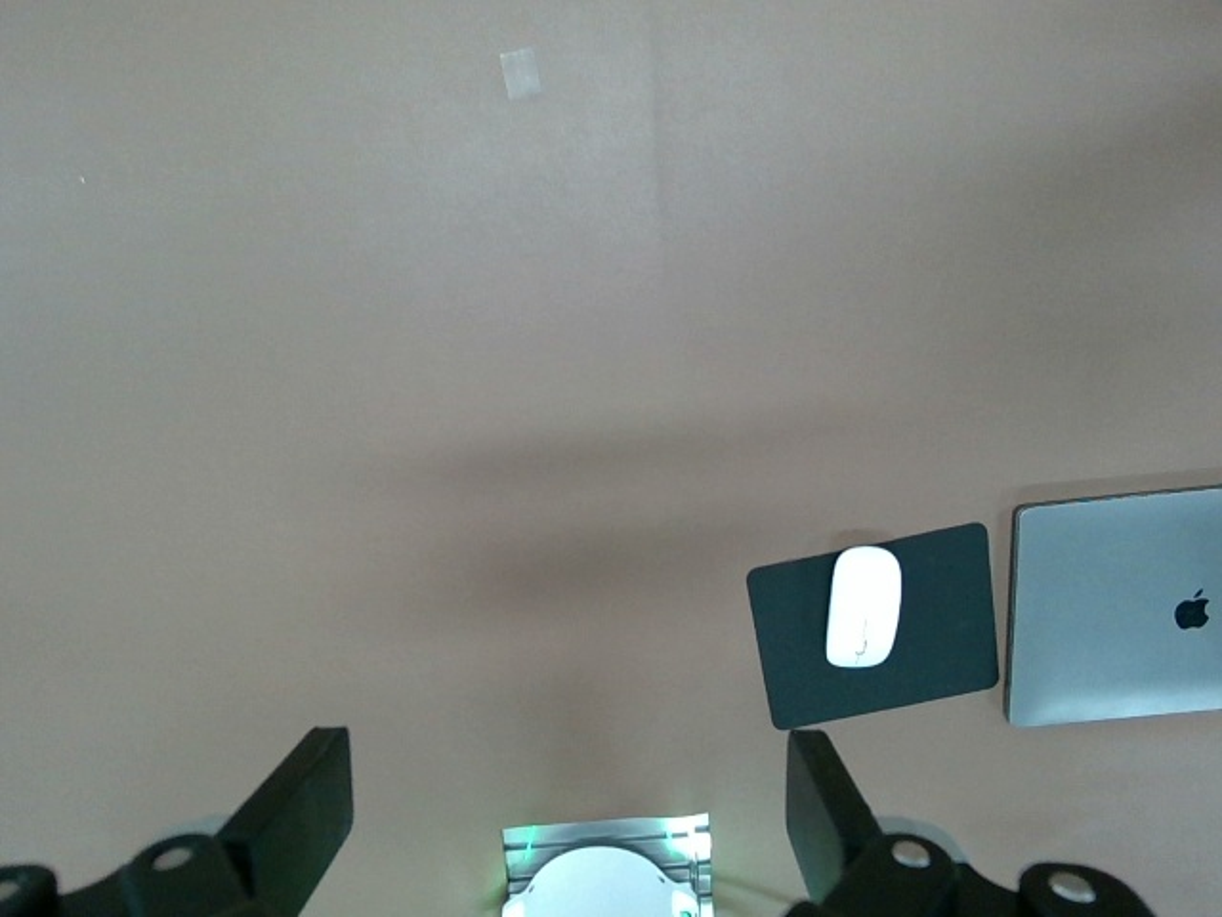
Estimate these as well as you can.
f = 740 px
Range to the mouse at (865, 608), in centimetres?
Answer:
61.9 centimetres
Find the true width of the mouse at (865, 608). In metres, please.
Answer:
0.060 metres
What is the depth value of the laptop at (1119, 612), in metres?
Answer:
0.632 metres
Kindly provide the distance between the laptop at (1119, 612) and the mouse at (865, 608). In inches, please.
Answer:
8.9 inches
